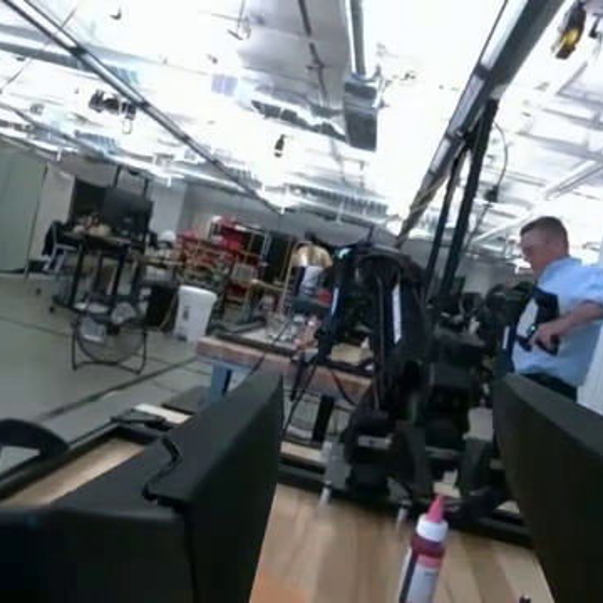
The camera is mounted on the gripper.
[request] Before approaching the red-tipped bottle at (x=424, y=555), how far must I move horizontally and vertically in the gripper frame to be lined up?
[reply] 59 mm right / 333 mm down.
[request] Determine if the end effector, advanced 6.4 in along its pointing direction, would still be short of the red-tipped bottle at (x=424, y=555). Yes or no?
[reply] yes
